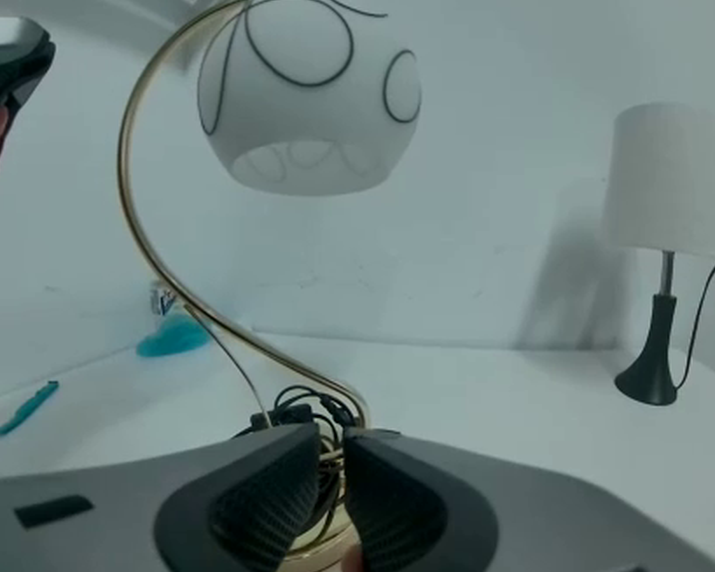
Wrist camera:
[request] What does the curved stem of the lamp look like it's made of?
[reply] It looks like shiny, gold-coloured metal.
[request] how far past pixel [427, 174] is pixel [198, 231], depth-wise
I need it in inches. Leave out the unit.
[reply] 7.9
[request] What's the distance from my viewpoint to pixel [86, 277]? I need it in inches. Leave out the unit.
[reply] 16.1
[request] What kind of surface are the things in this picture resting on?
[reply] They are resting on a plain white surface that meets pale walls.
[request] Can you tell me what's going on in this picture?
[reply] A gripper's dark jaws reach toward the base of a curved gold lamp with a round white shade, while another lamp with a dark base stands to the right and a few blue-green items lie to the left.
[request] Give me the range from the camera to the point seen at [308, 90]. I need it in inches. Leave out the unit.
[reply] 3.8
